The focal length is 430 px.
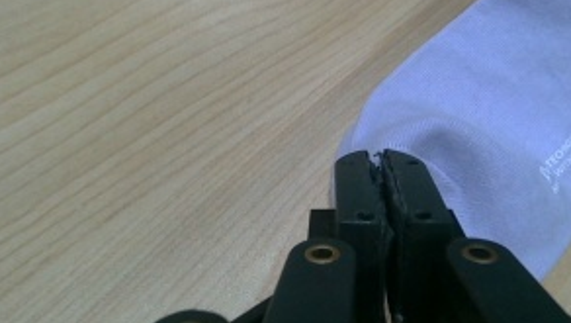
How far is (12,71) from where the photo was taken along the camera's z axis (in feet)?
0.580

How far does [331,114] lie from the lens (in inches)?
6.65

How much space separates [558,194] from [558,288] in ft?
0.115

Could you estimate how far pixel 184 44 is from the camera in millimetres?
184

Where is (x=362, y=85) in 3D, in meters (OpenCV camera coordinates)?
(0.033, -0.032, 0.175)

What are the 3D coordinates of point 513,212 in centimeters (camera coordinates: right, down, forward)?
(6.5, 1.5, 11.5)

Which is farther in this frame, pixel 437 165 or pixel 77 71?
pixel 77 71

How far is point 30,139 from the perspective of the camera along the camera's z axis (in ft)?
0.536

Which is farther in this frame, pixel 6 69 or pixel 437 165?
pixel 6 69

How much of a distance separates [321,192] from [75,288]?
85 mm

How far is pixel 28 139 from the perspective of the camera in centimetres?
16.3

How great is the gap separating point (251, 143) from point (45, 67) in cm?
8.8

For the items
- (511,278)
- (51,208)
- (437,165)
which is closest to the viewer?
(511,278)

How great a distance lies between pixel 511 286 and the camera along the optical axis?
60 millimetres

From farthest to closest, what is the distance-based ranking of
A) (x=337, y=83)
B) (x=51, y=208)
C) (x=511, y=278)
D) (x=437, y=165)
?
(x=337, y=83), (x=51, y=208), (x=437, y=165), (x=511, y=278)

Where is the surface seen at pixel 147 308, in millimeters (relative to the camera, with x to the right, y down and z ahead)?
(-42, 46, 137)

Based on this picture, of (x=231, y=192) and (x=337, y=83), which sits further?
(x=337, y=83)

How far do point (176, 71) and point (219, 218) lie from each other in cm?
6.6

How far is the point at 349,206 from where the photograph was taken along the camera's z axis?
0.269ft

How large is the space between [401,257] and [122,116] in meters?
0.128

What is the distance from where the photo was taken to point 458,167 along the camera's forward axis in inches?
4.51

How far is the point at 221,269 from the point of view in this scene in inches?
5.60

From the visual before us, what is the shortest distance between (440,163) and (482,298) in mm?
62
